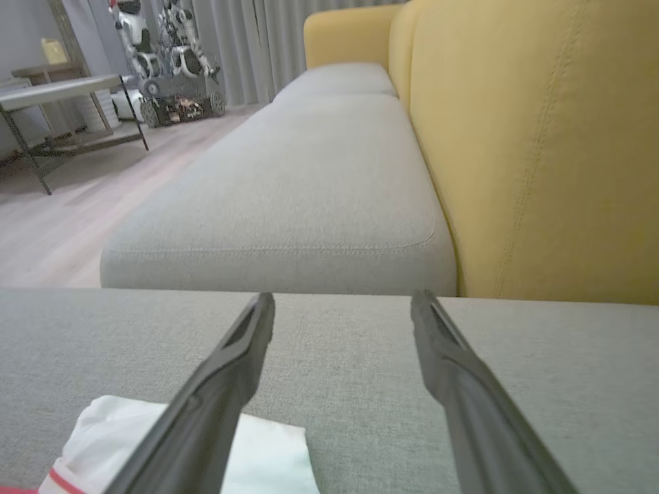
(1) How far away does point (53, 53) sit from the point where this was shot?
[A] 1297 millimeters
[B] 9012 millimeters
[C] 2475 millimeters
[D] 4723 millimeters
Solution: [C] 2475 millimeters
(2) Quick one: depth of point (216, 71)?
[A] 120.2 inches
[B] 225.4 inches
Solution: [A] 120.2 inches
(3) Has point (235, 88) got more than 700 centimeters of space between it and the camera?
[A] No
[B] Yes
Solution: [A] No
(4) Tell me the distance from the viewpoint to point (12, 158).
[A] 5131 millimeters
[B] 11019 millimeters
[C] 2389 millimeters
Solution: [C] 2389 millimeters
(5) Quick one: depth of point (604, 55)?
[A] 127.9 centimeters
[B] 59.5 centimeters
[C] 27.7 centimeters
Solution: [C] 27.7 centimeters
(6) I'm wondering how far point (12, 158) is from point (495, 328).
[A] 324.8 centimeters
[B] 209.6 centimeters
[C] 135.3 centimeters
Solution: [A] 324.8 centimeters
